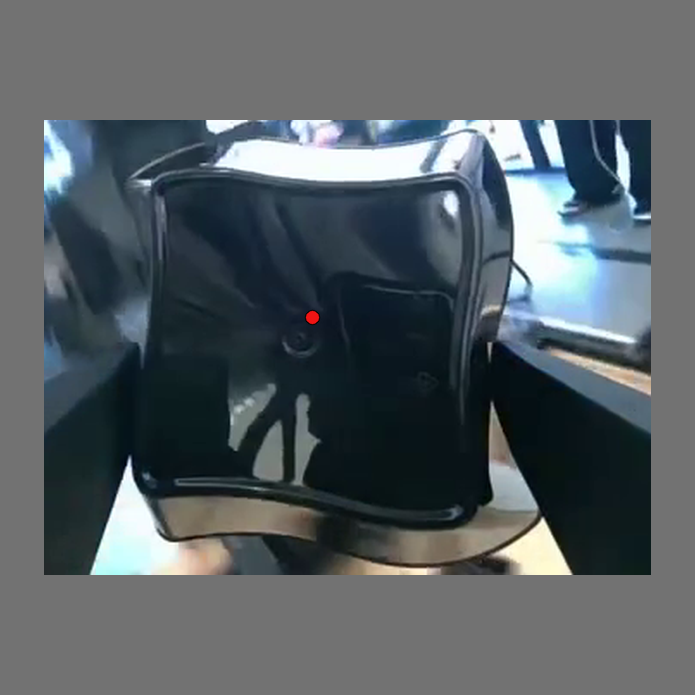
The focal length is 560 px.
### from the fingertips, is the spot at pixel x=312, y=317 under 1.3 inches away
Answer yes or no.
yes

